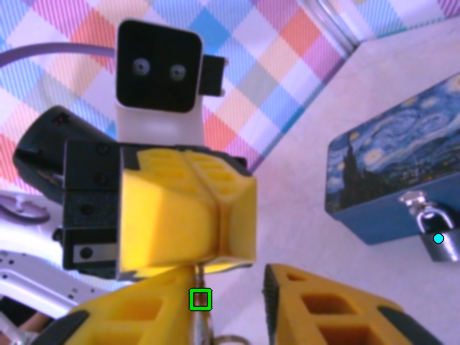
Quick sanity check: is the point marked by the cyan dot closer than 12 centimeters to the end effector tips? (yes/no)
No.
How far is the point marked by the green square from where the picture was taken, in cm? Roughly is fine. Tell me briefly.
9 centimeters, roughly.
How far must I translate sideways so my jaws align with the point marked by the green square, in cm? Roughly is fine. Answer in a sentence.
I'd say 1 centimeter to the left.
